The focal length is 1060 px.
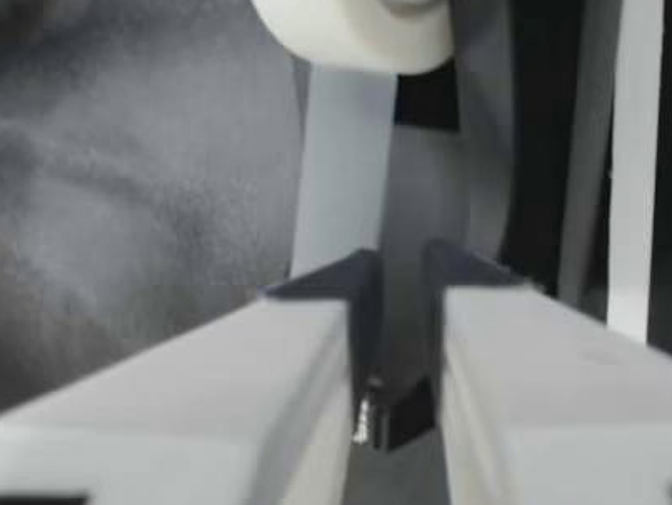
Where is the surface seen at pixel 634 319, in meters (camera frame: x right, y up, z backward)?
(0.063, -0.014, -0.223)

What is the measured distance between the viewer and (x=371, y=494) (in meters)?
0.289

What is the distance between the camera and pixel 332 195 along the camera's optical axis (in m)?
0.192

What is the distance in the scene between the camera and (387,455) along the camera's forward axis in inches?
11.07

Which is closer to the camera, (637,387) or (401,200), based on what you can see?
(637,387)

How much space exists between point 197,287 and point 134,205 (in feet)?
0.110

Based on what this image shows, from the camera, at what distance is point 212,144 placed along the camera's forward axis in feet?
0.971

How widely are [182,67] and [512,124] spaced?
0.137 metres

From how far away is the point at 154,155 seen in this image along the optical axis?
31.4 centimetres

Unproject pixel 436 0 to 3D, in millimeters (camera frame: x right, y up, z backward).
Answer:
(18, 44, -187)

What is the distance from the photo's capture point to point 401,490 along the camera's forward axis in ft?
0.922

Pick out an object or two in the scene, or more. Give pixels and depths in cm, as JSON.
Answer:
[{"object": "tape strip", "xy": [339, 175], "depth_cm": 19.1}]

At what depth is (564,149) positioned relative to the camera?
0.641ft

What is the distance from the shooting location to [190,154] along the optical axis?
0.303 metres

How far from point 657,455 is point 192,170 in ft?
0.826

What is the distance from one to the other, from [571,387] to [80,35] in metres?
0.276

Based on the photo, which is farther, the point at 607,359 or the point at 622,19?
the point at 622,19

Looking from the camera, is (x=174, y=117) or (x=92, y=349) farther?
(x=92, y=349)
